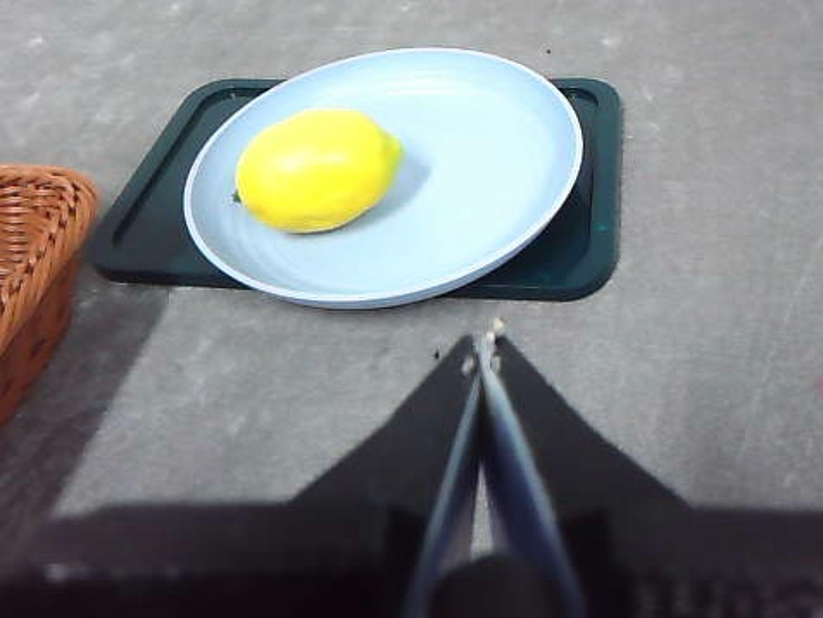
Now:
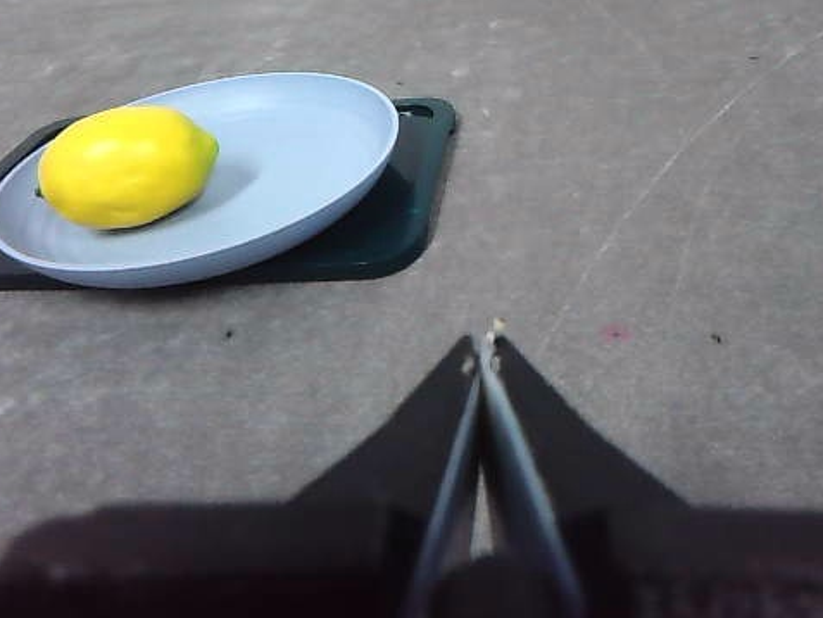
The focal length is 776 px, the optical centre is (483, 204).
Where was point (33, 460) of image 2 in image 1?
[282, 484]
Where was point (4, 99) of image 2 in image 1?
[139, 44]
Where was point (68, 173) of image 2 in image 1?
[269, 185]
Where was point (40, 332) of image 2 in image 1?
[252, 338]
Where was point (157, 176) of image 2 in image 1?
[354, 189]
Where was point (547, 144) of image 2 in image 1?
[722, 144]
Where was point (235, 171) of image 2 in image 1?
[410, 165]
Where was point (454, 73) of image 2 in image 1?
[605, 42]
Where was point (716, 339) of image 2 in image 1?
out of view
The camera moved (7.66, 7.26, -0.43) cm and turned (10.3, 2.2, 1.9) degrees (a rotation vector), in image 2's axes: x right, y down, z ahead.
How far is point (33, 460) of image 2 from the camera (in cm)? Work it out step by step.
In image 1: (282, 484)
Lens distortion: small
Corrected for the turn = (282, 484) rotated by (-10.3, -2.2, -1.9) degrees = (243, 667)
Shift in x = 243 - 33 = 210 px
Pixels from centre = 243 - 483 = -240 px
Depth = (focal length * move right - pixels from centre * move ahead) / shift = (776 * 7.66 - (-240) * (-0.43)) / 210 = (5944.16 - 103.2) / 210 = 5840.96 / 210 = 27.8 cm
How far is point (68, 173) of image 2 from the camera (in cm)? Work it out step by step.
In image 1: (269, 185)
Lens distortion: small
Corrected for the turn = (269, 185) rotated by (-10.3, -2.2, -1.9) degrees = (235, 334)
Shift in x = 235 - 68 = 167 px
Pixels from centre = 235 - 483 = -248 px
Depth = (focal length * move right - pixels from centre * move ahead) / shift = (776 * 7.66 - (-248) * (-0.43)) / 167 = (5944.16 - 106.64) / 167 = 5837.52 / 167 = 35.0 cm
